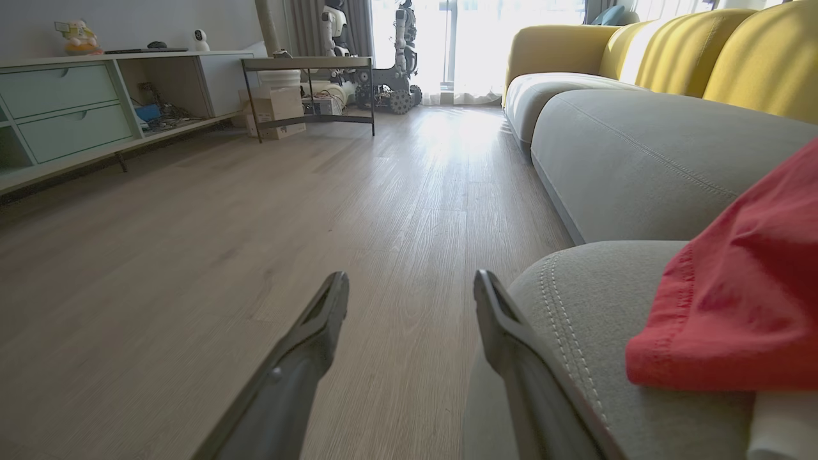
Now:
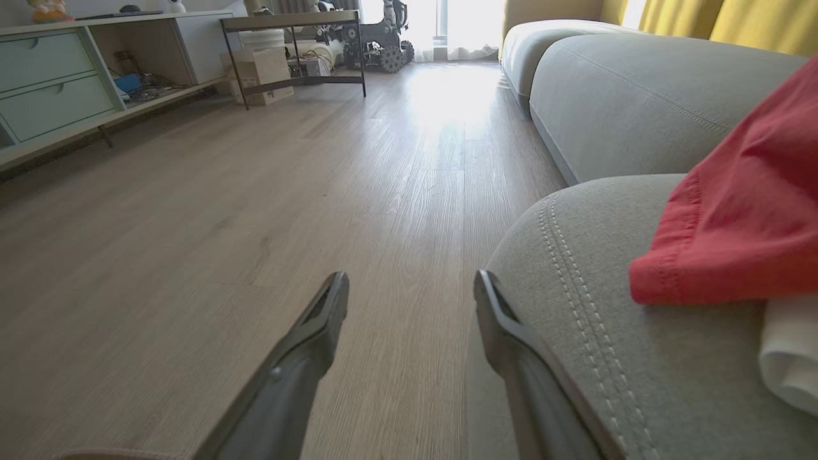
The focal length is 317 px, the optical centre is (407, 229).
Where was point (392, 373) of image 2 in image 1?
[388, 422]
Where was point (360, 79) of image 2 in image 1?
[370, 119]
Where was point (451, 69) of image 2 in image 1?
[456, 113]
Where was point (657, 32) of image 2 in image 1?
[653, 88]
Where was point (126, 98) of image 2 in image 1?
[145, 127]
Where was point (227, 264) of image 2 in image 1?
[228, 297]
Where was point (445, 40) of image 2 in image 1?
[451, 86]
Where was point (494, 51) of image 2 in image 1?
[498, 98]
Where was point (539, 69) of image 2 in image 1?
[540, 120]
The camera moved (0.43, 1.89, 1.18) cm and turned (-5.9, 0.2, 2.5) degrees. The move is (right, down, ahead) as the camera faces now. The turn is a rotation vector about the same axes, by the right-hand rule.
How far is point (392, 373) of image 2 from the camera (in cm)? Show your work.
In image 1: (388, 422)
Lens distortion: small
Without the rotation = (388, 422) rotated by (5.9, -0.2, -2.5) degrees = (395, 380)
Parallax in y = 380 - 373 = 7 px, too small to triangulate
Depth by eye ≈ 48.7 cm
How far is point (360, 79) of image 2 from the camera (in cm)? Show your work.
In image 1: (370, 119)
Lens distortion: small
Without the rotation = (370, 119) rotated by (5.9, -0.2, -2.5) degrees = (362, 83)
Parallax in y = 83 - 79 = 4 px, too small to triangulate
Depth by eye ≈ 201.4 cm
